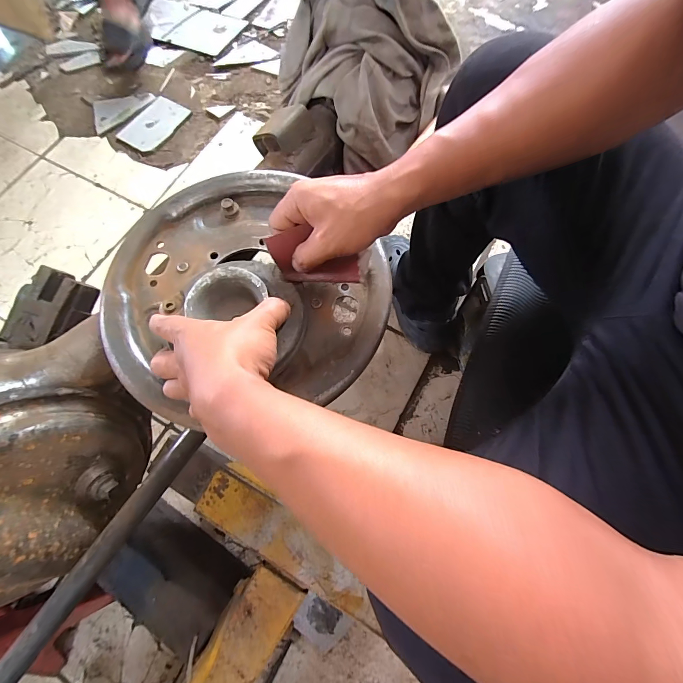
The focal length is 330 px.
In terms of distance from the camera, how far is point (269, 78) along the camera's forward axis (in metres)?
0.966

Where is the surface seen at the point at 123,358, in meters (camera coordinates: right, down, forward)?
(-0.211, 0.017, 0.316)

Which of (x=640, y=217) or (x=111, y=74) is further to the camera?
(x=111, y=74)

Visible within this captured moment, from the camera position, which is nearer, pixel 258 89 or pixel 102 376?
pixel 102 376

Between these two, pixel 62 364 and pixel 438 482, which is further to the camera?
pixel 62 364

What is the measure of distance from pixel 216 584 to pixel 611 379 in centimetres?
55.6

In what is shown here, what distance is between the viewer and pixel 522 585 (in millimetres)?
111

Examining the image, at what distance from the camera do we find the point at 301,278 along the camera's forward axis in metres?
0.329

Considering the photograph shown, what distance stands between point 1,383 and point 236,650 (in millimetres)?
396

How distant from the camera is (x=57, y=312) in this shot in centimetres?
50.1

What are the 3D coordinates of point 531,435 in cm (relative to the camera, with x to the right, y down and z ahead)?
(14.6, 7.2, 25.0)

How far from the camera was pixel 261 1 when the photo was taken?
1071mm

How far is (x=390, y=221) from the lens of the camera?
0.270 m

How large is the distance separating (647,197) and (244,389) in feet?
1.264

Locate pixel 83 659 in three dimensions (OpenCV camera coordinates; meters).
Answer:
(-0.408, 0.502, 0.514)

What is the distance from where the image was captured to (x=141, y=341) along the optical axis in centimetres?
33.2

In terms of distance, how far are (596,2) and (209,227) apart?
135.4 centimetres

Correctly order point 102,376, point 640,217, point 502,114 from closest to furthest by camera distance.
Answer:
point 502,114 → point 640,217 → point 102,376

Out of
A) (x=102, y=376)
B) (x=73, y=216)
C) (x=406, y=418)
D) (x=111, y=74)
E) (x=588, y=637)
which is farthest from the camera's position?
(x=111, y=74)

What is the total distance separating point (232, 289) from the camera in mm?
311

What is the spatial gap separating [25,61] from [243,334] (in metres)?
1.417

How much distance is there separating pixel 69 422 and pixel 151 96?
3.448ft

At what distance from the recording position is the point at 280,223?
0.293 m
